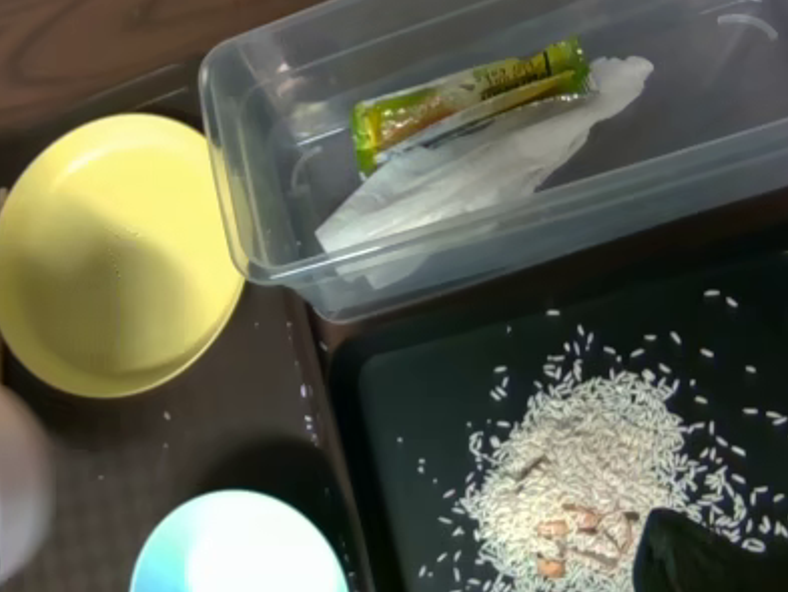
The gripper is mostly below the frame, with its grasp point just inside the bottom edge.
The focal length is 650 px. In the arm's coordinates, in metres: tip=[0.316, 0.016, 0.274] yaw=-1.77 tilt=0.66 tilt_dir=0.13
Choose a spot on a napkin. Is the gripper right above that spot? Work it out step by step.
Napkin: at (474, 159)
Going straight down, the gripper lands at: (435, 484)
Gap right in the picture ≈ 0.029 m
Gap up in the picture ≈ 0.176 m
Picture right, in the arm's axes = (cos(yaw), sin(yaw)) = (cos(-1.77), sin(-1.77)) = (-0.198, -0.980)
Picture up, in the arm's axes = (-sin(yaw), cos(yaw)) = (0.980, -0.198)
Move = gap right × picture right + gap up × picture up = 0.029 × (-0.198, -0.980) + 0.176 × (0.980, -0.198) = (0.167, -0.063) m
Goal = tip + move = (0.316, 0.016) + (0.167, -0.063) = (0.483, -0.047) m
Distance to move = √(0.167² + (-0.063)²) = 0.178 m
Lined up (within 0.02 m)? 0.178 ≥ 0.02, so no
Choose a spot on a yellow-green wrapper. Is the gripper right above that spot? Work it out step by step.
Yellow-green wrapper: at (462, 93)
Going straight down, the gripper lands at: (435, 484)
Gap right in the picture ≈ 0.025 m
Gap up in the picture ≈ 0.217 m
Picture right, in the arm's axes = (cos(yaw), sin(yaw)) = (cos(-1.77), sin(-1.77)) = (-0.198, -0.980)
Picture up, in the arm's axes = (-sin(yaw), cos(yaw)) = (0.980, -0.198)
Move = gap right × picture right + gap up × picture up = 0.025 × (-0.198, -0.980) + 0.217 × (0.980, -0.198) = (0.208, -0.067) m
Goal = tip + move = (0.316, 0.016) + (0.208, -0.067) = (0.524, -0.051) m
Distance to move = √(0.208² + (-0.067)²) = 0.219 m
Lined up (within 0.02 m)? 0.219 ≥ 0.02, so no
